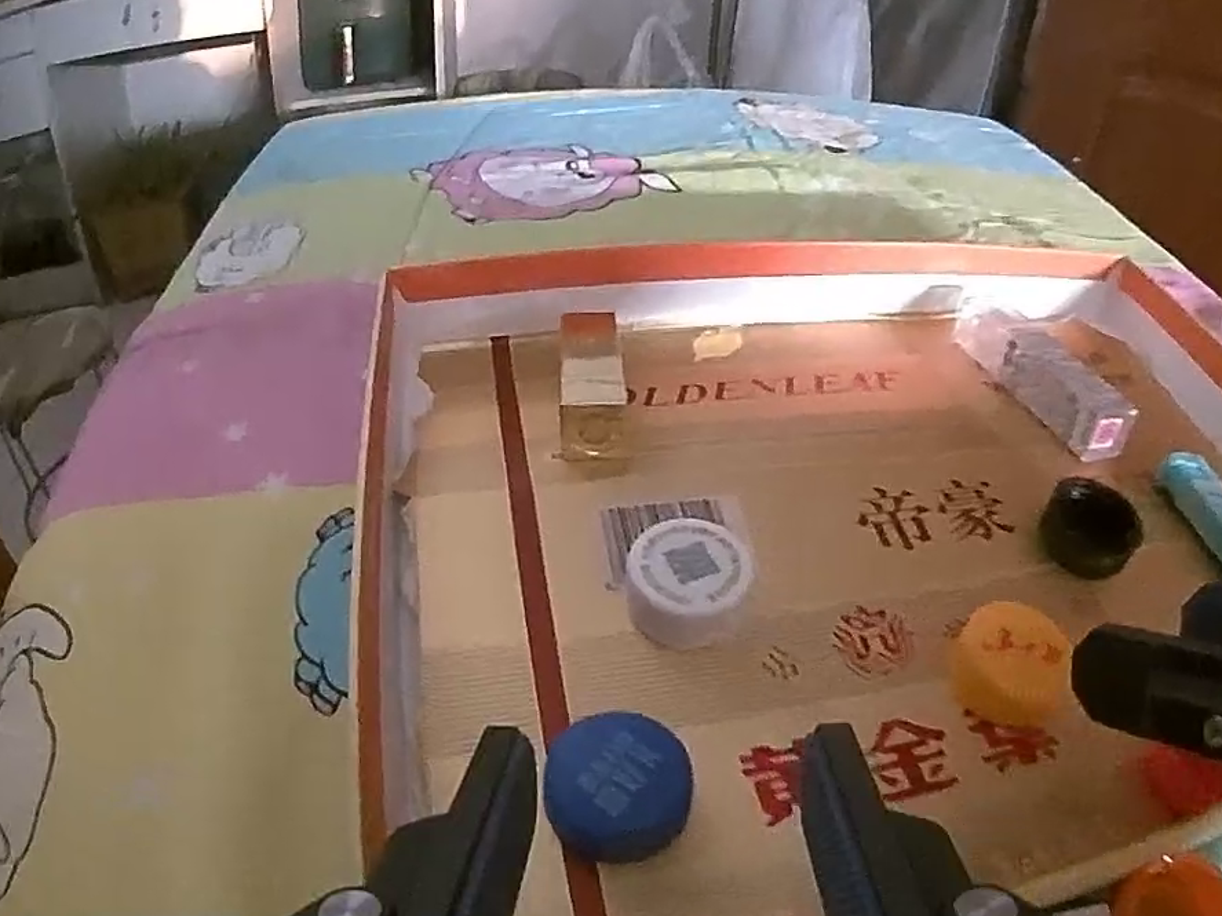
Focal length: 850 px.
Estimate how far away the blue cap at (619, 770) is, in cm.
16.7
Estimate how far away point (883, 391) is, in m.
0.275
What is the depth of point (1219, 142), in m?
0.644
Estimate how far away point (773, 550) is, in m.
0.216
